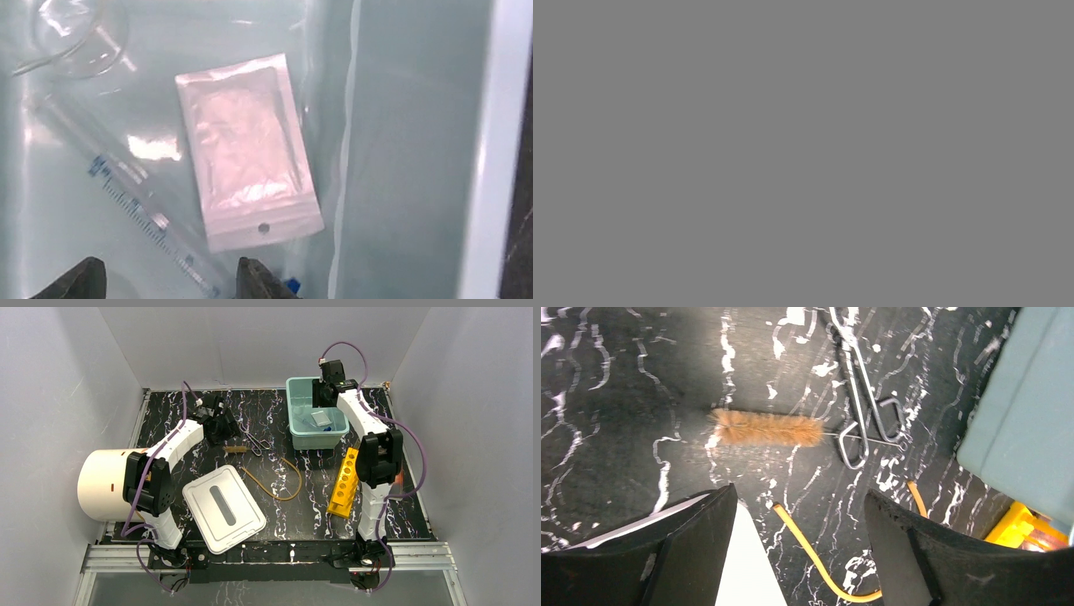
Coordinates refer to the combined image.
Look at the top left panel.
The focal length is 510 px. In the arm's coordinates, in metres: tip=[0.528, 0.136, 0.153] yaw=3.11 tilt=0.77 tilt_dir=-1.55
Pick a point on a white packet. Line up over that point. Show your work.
White packet: pixel (248, 157)
Going straight down, the gripper lands at: (188, 215)
Offset right in the picture ≈ 0.032 m
Offset up in the picture ≈ 0.032 m
Picture right, in the arm's axes = (cos(yaw), sin(yaw)) = (cos(3.11), sin(3.11)) = (-1.000, 0.032)
Picture up, in the arm's axes = (-sin(yaw), cos(yaw)) = (-0.032, -1.000)
Move = offset right × picture right + offset up × picture up = 0.032 × (-1.000, 0.032) + 0.032 × (-0.032, -1.000) = (-0.033, -0.031) m
New position = tip + move = (0.528, 0.136) + (-0.033, -0.031) = (0.495, 0.105) m
Distance to move = √((-0.033)² + (-0.031)²) = 0.045 m
Lined up before the move (within 0.02 m)? 0.045 ≥ 0.02, so no
